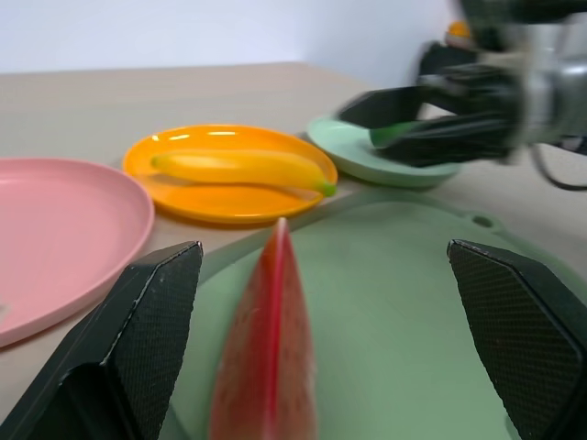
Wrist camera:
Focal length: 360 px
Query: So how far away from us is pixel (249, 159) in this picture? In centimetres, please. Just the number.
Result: 33.3
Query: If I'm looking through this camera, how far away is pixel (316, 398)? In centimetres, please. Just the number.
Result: 16.7
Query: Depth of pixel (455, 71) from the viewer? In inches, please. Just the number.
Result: 10.0
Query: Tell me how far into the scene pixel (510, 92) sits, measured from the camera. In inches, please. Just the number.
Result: 8.7
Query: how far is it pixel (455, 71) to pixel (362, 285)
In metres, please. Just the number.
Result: 0.165
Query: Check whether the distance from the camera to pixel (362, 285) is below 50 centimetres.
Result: Yes.
